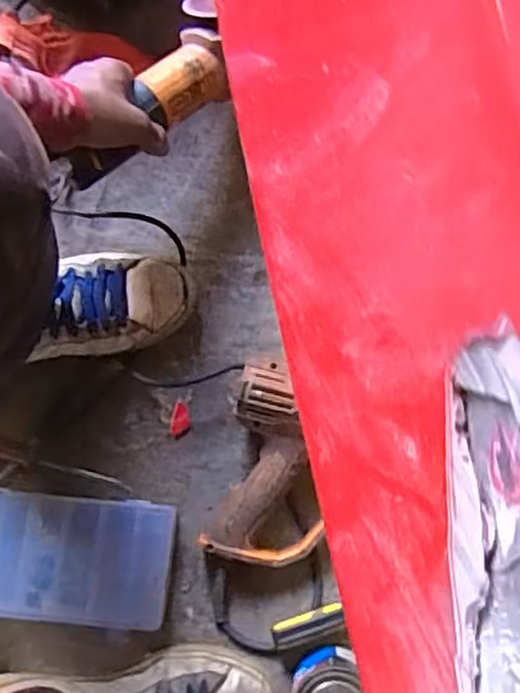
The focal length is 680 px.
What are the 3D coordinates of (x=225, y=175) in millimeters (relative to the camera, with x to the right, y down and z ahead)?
(-39, -192, 748)

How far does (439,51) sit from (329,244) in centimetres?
6.3

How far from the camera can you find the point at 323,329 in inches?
7.62

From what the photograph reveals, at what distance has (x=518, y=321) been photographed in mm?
129

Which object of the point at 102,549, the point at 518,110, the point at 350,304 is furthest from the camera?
the point at 102,549

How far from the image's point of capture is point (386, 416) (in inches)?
6.96

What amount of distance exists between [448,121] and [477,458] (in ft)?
0.245

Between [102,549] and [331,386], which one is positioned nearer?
[331,386]

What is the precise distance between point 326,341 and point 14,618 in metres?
0.578

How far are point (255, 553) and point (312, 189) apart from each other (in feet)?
1.696

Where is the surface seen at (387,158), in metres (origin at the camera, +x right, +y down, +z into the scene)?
(0.031, -0.045, 0.159)

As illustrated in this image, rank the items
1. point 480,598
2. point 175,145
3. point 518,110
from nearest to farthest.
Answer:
point 518,110 < point 480,598 < point 175,145

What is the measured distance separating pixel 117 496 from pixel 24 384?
5.76 inches

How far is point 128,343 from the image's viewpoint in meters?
0.685

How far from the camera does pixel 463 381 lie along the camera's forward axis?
149mm

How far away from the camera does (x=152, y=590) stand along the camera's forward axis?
650 mm

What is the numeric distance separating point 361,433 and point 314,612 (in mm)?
511

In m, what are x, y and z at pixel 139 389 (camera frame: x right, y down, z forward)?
(-0.123, 0.043, 0.706)

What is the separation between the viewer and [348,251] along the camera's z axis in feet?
0.590

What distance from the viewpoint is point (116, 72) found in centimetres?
57.2

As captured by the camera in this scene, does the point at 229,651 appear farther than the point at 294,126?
Yes

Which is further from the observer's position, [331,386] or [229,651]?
[229,651]

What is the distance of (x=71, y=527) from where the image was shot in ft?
2.193
